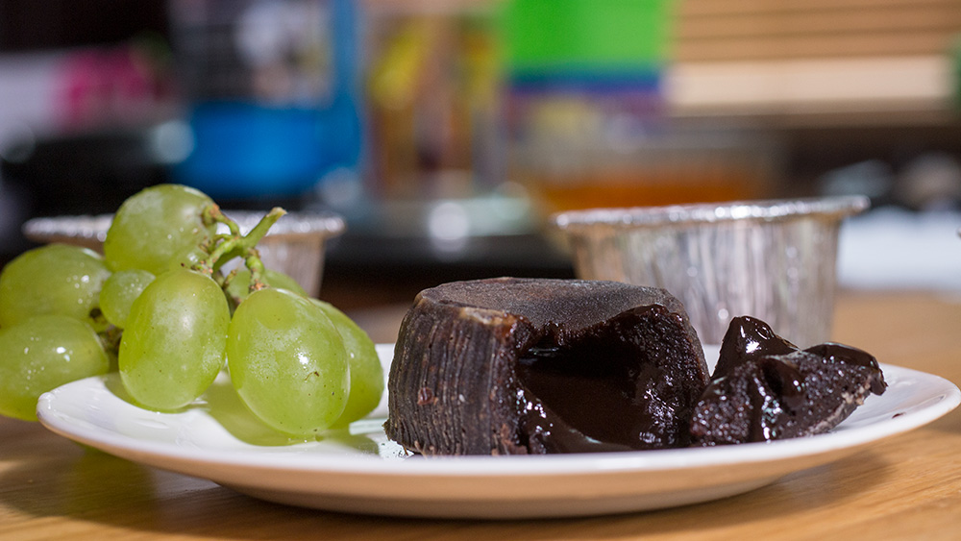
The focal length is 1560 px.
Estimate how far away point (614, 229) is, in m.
0.394
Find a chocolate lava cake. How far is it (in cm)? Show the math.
Location: (543, 370)
Opposite edges: (390, 373), (704, 364)
Size in the image = √((704 − 390)² + (373 − 364)²) = 314 px
True size ≈ 5.8 cm
Depth = focal length × true size ÷ size in the image = 1560 × 5.8 ÷ 314 = 28.8 cm
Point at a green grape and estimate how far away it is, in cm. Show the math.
Location: (288, 362)
Opposite edges: (254, 293), (321, 430)
Size in the image = √((321 − 254)² + (430 − 293)²) = 153 px
True size ≈ 2.9 cm
Depth = focal length × true size ÷ size in the image = 1560 × 2.9 ÷ 153 = 29.6 cm
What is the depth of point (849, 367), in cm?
28.1
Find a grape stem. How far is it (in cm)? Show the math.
Location: (238, 244)
Opposite edges: (211, 274), (275, 207)
Size in the image = √((275 − 211)² + (274 − 207)²) = 93 px
True size ≈ 1.9 cm
Depth = focal length × true size ÷ size in the image = 1560 × 1.9 ÷ 93 = 31.9 cm
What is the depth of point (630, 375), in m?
0.295
